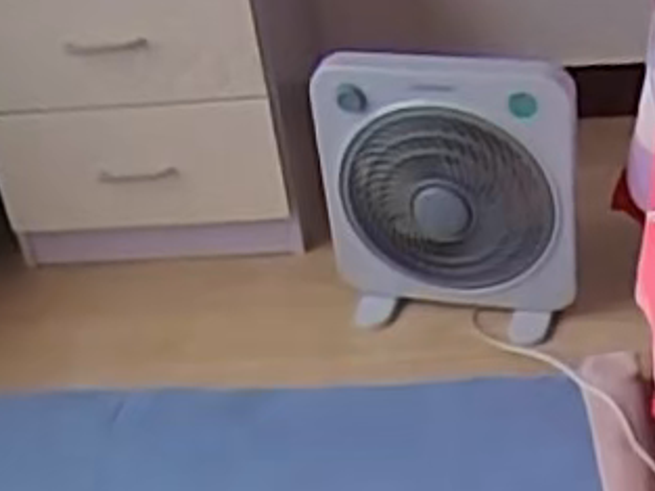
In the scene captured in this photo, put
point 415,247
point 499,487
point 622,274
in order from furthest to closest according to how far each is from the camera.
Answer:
point 622,274 > point 415,247 > point 499,487

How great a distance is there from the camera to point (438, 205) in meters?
1.629

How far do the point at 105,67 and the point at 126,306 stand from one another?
38.0 cm

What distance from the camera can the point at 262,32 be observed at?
1.813m

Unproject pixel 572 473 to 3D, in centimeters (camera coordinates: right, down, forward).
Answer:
(27.0, 25.1, 137.6)

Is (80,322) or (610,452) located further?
(80,322)

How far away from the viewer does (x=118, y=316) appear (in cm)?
194.8

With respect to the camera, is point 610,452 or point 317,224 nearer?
point 610,452

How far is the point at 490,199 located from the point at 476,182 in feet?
0.099

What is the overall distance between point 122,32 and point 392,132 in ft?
1.421

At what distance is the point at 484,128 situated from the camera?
5.098 feet

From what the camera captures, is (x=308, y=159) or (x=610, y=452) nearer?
(x=610, y=452)

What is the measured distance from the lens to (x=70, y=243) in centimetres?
198.2

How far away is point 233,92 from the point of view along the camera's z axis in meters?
1.822

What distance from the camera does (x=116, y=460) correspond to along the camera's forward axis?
4.748ft

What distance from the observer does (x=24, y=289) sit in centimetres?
200.0

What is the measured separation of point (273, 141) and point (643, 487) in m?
0.780

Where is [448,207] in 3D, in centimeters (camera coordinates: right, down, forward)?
(15.9, -4.9, 162.7)

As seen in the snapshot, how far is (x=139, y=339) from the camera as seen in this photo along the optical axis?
191.8 cm

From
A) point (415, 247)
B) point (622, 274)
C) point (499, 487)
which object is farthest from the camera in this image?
point (622, 274)

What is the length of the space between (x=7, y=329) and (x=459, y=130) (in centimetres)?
80.4

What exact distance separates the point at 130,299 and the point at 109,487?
580 mm

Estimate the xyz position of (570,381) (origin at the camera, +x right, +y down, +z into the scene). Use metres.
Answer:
(0.293, 0.164, 1.502)
